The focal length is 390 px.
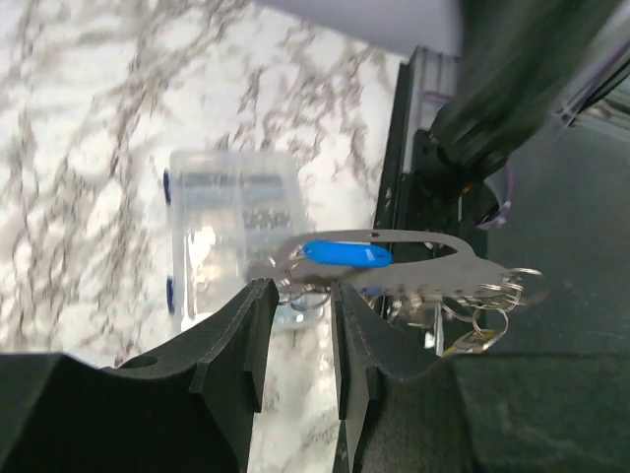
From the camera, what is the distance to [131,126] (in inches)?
18.09

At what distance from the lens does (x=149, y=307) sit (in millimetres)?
368

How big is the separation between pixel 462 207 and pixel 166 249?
38.1cm

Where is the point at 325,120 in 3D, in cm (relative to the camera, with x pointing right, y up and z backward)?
(1.0, 17.0, -54.5)

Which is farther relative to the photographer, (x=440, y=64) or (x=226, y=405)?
(x=440, y=64)

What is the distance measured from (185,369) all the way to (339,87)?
58.2 cm

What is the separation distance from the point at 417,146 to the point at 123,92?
398 millimetres

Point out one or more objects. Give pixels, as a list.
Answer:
- yellow key [472, 341]
- thin silvery keyring [423, 271]

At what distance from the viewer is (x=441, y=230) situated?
0.50m

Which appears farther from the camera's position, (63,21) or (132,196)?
(63,21)

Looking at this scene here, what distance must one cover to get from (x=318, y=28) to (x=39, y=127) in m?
0.45

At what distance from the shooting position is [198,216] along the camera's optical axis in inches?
16.46

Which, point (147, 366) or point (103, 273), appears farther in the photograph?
point (103, 273)

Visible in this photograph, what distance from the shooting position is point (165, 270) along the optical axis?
1.275 ft

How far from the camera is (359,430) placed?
0.08 meters

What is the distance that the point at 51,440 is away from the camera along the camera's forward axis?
38 millimetres

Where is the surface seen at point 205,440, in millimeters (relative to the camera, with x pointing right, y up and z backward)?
(-22, -39, -74)

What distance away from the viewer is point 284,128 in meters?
0.52
